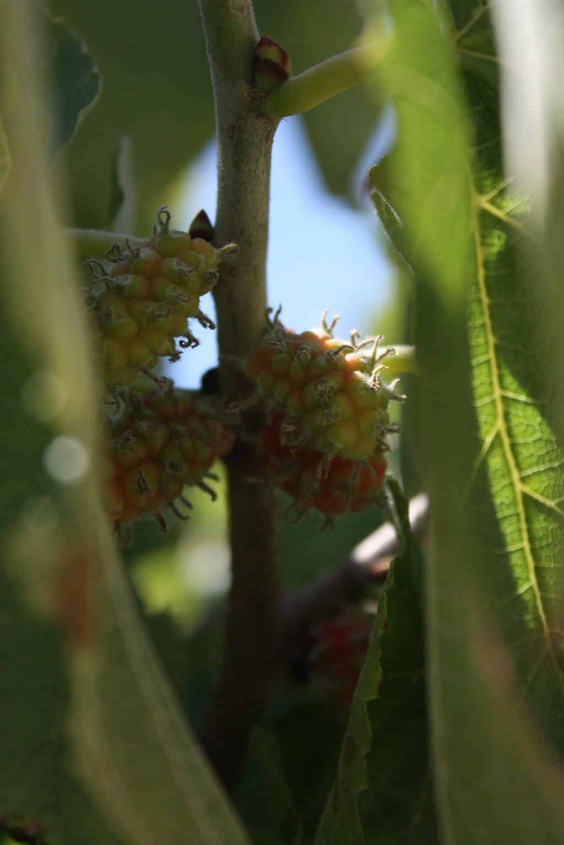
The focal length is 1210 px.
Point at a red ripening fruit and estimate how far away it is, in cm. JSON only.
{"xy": [325, 389], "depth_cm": 12.1}
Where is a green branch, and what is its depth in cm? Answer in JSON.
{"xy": [320, 83], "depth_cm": 11.1}
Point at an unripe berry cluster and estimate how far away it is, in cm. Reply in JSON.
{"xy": [150, 299], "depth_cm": 11.9}
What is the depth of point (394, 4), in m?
0.095
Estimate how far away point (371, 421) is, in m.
0.123
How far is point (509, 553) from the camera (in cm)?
10.4
